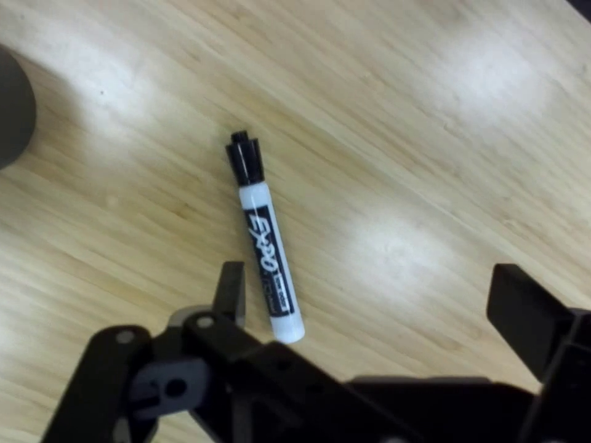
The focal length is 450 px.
Estimate the distance that separates the marker seen at 269,252 and the surface at 412,215. Give it in inches.
3.9 in
What's the camera depth reading for the marker seen at 269,252? Give it in inches.
9.5 in
Work out how far the surface at 530,288 is from the surface at 497,190. Give it in inches.
6.7 in
Does the surface at 380,393 lie farther from the camera than the surface at 530,288? Write 1 for yes and 0 for no.
0
Distance of the surface at 412,215 from the lens? Give it in inches.
11.1 in
What's the z-distance of the surface at 582,98 from the camera? Give it in inches.
11.7 in
How far does the surface at 524,153 lie from the point of view of this shot? Give it in inches.
11.6 in
